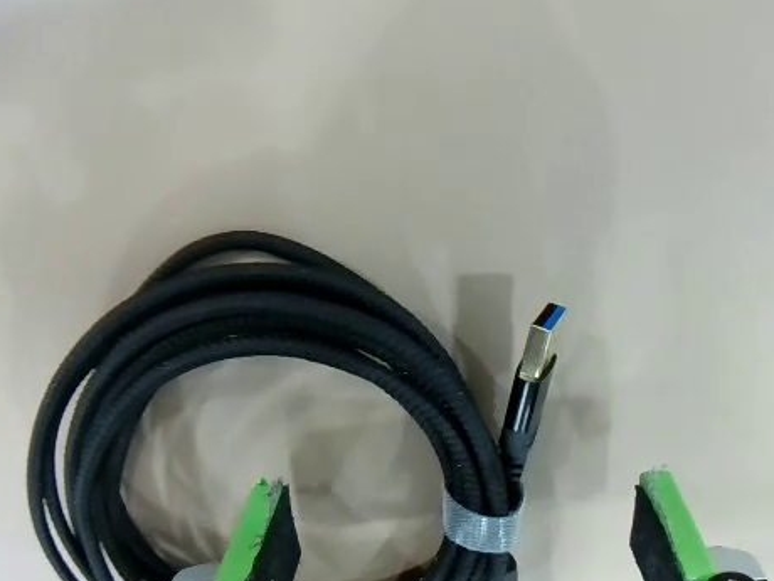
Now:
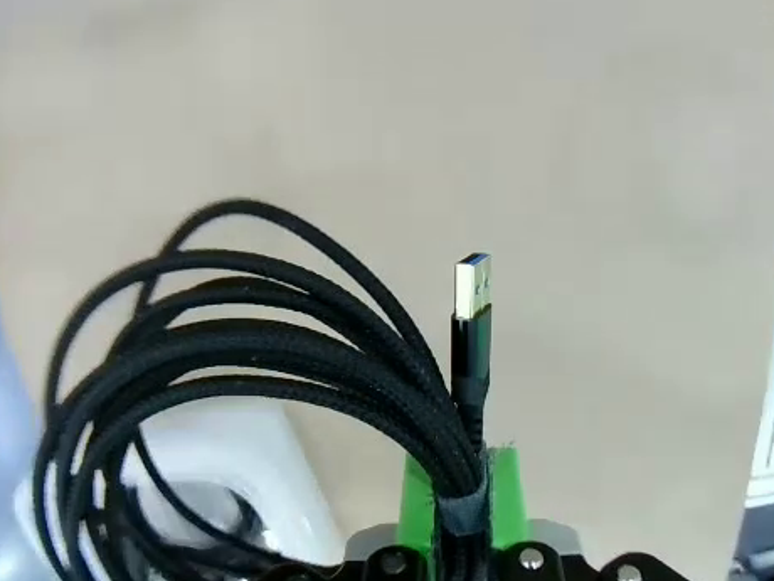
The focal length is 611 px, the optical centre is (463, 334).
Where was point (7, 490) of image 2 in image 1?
out of view
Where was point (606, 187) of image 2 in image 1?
out of view
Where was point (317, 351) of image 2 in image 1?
moved
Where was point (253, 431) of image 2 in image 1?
out of view
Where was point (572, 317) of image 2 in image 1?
out of view
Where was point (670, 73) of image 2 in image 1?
out of view
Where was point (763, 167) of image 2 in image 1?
out of view
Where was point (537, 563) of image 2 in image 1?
on the gripper
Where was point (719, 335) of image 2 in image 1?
out of view
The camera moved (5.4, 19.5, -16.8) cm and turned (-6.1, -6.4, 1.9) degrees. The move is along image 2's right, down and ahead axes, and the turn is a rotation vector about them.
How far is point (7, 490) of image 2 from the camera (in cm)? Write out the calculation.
Match in image 1: out of view, so can't triangulate
Depth by eye ~ 158.8 cm
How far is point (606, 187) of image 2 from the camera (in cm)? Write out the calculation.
Match in image 1: out of view, so can't triangulate
Depth by eye ~ 36.6 cm
